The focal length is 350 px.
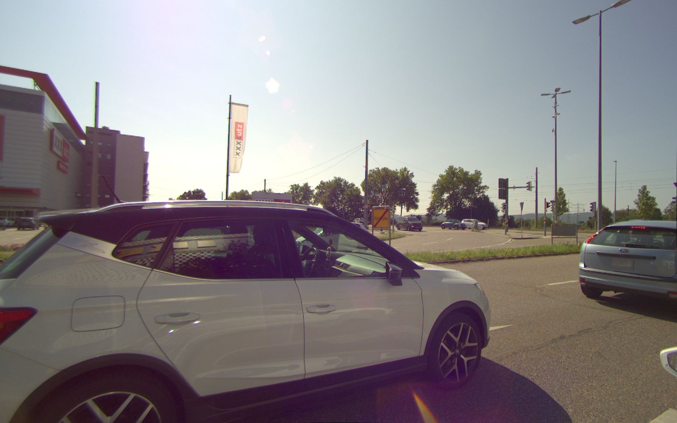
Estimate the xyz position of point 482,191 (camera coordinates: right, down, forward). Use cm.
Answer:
(3242, -489, 7974)

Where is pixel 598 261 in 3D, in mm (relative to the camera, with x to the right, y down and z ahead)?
(4529, 801, 6118)

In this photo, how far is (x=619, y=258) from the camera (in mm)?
5924

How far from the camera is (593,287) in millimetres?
6727

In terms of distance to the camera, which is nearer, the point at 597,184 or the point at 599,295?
the point at 599,295

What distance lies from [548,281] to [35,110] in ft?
287

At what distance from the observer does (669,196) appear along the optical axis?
24582 millimetres

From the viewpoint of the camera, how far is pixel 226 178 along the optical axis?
25.8 meters

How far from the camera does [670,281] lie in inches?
211

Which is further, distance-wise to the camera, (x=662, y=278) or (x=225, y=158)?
(x=225, y=158)

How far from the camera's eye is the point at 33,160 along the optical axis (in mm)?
65395

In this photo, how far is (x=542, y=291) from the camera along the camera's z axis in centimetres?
696

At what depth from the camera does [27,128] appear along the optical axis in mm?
65069

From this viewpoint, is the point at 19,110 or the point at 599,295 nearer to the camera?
the point at 599,295

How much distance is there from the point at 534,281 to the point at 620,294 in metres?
1.55

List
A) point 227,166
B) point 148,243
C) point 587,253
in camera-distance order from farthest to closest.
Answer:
point 227,166 > point 587,253 > point 148,243

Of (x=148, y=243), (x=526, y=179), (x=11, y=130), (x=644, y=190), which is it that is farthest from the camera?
(x=11, y=130)

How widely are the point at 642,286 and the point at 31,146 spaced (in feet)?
288

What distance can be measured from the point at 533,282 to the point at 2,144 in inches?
3434

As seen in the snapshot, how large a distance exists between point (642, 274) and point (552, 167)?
35.2m

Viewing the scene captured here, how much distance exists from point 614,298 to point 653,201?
70.4m

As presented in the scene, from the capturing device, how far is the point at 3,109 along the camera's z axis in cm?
6337

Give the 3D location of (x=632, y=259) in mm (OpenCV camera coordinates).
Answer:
(4529, 680, 5405)
